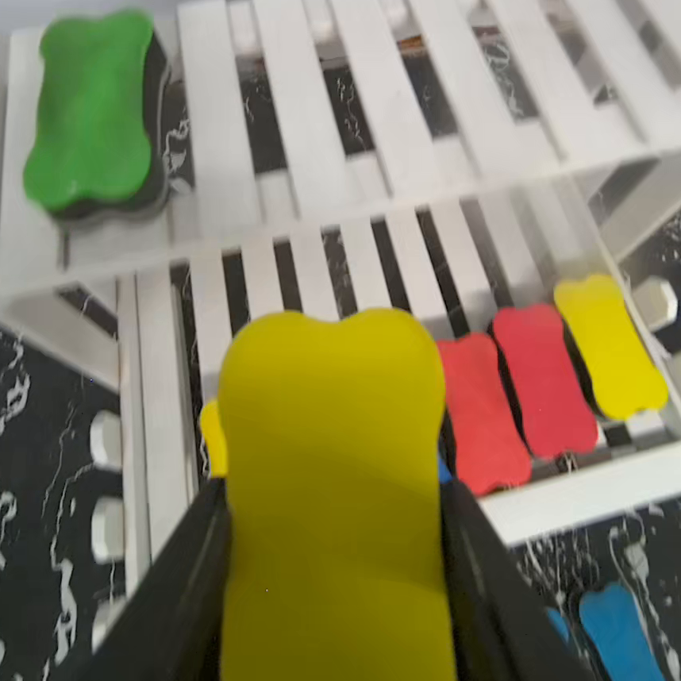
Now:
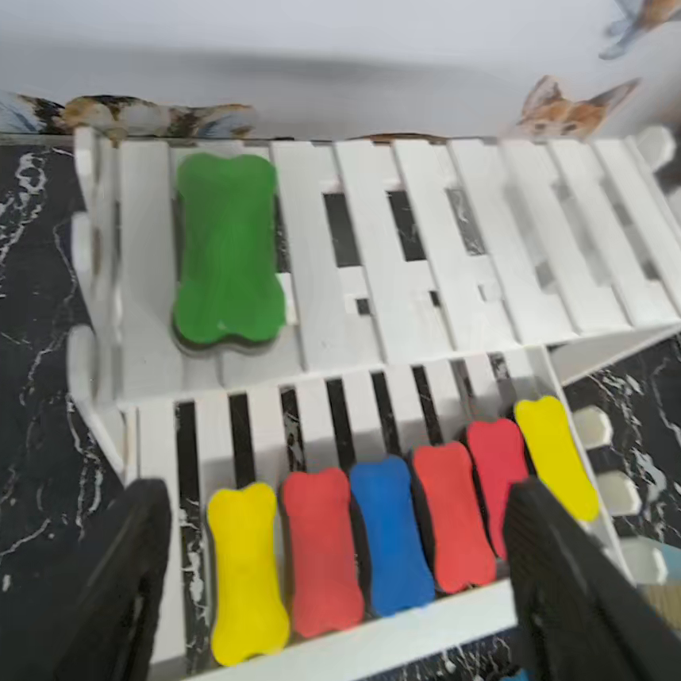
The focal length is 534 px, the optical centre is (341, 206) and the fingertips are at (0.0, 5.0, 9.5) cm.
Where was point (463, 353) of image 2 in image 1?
[403, 201]
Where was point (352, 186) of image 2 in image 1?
[270, 40]
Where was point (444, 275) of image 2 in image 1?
[381, 117]
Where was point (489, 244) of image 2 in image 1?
[444, 76]
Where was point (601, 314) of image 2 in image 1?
[601, 137]
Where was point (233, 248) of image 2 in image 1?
[94, 105]
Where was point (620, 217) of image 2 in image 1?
[636, 21]
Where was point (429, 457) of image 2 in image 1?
[450, 352]
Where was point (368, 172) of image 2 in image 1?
[292, 23]
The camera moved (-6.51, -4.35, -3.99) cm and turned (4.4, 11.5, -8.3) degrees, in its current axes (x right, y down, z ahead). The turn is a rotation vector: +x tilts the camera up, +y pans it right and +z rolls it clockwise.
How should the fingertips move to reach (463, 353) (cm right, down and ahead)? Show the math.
Match in image 1: (403, 201)
Lens distortion: small
With the camera's turn undone = (403, 201) rotated by (-4.4, -11.5, 8.3) degrees = (293, 243)
Shift in x = 293 − 463 = -170 px
Pixels from centre = 293 − 341 = -48 px
Depth = (focal length × move right − pixels from centre × move ahead) / shift = (534 × (-6.51) − (-48) × (-3.99)) / (-170) = (-3476.34 − 191.52) / (-170) = -3667.86 / (-170) = 21.6 cm
Right of the camera ≈ 5.0 cm
Down from the camera ≈ 5.6 cm
Offset = (right, down, depth) − fingertips = (5.0, 5.6, 21.6) − (0.0, 5.0, 9.5) = (5.0, 0.6, 12.1) cm
Would the fingertips close on that exact spot? no
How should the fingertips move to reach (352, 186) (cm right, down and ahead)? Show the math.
Match in image 1: (270, 40)
Lens distortion: small
With the camera's turn undone = (270, 40) rotated by (-4.4, -11.5, 8.3) degrees = (182, 61)
Shift in x = 182 − 352 = -170 px
Pixels from centre = 182 − 341 = -159 px
Depth = (focal length × move right − pixels from centre × move ahead) / shift = (534 × (-6.51) − (-159) × (-3.99)) / (-170) = (-3476.34 − 634.41) / (-170) = -4110.75 / (-170) = 24.2 cm
Right of the camera = (x − centre x) × depth / focal length = (352 − 341) × 24.2 / 534 = 0.5 cm
Down from the camera = (y − centre y) × depth / focal length = (186 − 206) × 24.2 / 534 = -0.9 cm
Offset = (right, down, depth) − fingertips = (0.5, -0.9, 24.2) − (0.0, 5.0, 9.5) = (0.5, -5.9, 14.7) cm
Would the fingertips close on that exact spot? no
